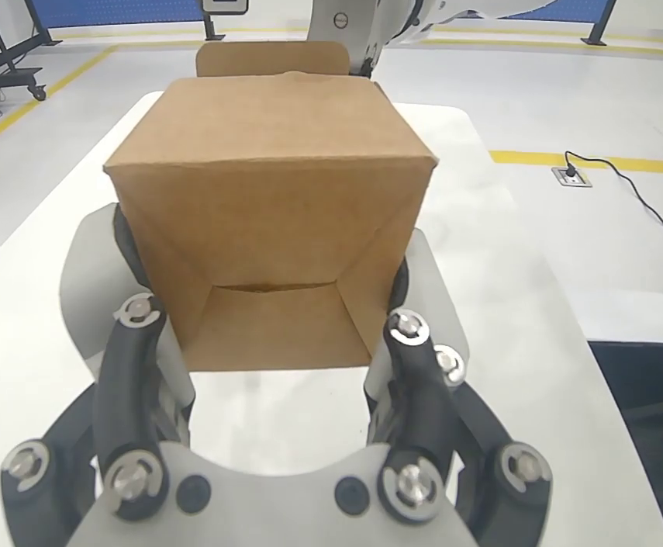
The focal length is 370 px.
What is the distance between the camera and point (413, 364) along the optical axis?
0.280 ft

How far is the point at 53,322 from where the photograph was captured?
0.31 m

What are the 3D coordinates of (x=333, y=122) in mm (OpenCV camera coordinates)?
(1, -40, 96)

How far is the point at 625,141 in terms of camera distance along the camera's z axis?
1807mm

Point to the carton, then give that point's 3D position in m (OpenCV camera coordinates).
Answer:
(267, 205), at (-0.015, -0.017, 0.089)

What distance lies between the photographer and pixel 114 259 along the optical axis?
0.286 feet

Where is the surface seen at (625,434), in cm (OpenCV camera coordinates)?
(21.6, 11.8, 30.2)

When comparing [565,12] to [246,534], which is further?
[565,12]

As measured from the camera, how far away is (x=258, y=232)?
0.308ft

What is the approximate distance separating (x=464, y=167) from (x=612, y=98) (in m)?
2.25

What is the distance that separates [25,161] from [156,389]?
2081 millimetres

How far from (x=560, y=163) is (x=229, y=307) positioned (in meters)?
1.92

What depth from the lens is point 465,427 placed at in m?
0.09

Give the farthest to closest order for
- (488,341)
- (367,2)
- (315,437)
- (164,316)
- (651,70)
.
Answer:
(651,70), (488,341), (315,437), (367,2), (164,316)

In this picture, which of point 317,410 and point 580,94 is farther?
point 580,94

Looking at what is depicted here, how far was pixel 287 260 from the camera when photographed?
4.00 inches

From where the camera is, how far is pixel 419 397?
80 millimetres

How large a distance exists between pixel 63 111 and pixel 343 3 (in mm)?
2407
